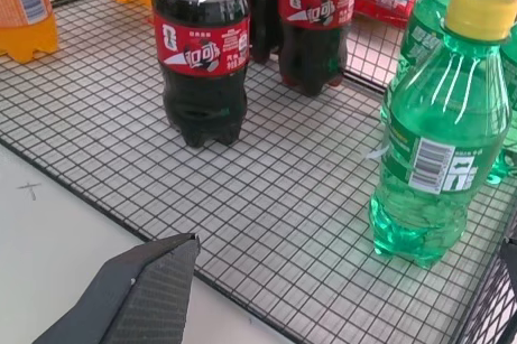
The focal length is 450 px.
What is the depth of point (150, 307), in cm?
7.5
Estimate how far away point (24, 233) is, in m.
0.269
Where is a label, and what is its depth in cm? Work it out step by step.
Position in the image: (193, 50)
Edges: (156, 44), (246, 48)
Span in pixels = √((246 − 156)² + (48 − 44)²) = 90 px
Actual span ≈ 5.7 cm
Depth = focal length × actual span ÷ span in pixels = 450 × 5.7 ÷ 90 = 28.5 cm
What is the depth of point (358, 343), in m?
0.249
